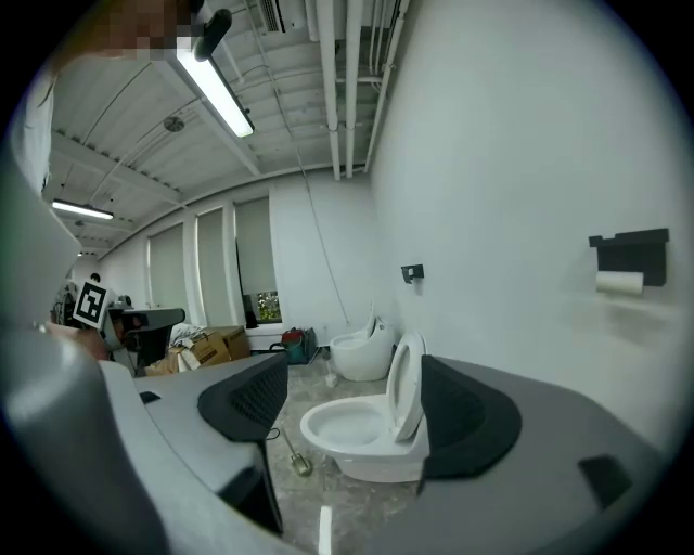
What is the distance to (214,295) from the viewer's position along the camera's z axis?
2.407m

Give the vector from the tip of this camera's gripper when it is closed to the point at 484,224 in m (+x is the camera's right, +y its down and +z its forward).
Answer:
(0.536, -0.250, 0.411)

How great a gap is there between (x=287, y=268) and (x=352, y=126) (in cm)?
195.3

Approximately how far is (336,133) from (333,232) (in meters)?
1.261

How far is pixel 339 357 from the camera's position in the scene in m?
1.512

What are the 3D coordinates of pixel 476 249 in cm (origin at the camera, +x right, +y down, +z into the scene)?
(53.7, -10.7, 58.3)

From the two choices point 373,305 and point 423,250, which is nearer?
point 423,250

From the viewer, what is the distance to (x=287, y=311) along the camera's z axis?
2.297 meters

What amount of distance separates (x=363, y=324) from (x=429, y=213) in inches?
70.77

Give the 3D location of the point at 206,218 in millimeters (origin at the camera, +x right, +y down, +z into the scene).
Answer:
(-2694, -1073, 2416)

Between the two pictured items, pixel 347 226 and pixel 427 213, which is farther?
pixel 347 226

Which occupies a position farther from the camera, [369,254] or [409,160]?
[369,254]

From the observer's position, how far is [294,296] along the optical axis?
7.551 feet

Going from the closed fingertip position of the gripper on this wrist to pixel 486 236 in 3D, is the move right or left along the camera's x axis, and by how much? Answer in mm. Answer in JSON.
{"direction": "right", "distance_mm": 540}

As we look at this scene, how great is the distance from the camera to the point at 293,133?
1641 millimetres

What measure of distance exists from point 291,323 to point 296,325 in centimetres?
8.8

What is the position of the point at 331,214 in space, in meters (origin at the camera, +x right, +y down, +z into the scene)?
(-0.262, -0.899, 2.310)

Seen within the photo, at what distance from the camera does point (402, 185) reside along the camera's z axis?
121.6 centimetres

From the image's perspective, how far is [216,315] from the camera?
2404 millimetres

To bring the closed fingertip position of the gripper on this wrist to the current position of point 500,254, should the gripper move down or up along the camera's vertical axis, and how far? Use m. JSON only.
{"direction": "up", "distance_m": 0.128}

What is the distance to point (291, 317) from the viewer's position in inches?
90.46

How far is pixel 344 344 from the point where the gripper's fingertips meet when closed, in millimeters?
1786

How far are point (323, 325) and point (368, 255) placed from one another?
1206 millimetres

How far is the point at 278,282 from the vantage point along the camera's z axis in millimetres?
2300

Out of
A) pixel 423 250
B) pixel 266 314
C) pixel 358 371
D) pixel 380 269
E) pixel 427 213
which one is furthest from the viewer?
pixel 266 314

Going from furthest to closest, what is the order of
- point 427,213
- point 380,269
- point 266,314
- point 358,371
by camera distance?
point 266,314 → point 380,269 → point 358,371 → point 427,213

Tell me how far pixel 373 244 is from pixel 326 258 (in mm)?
695
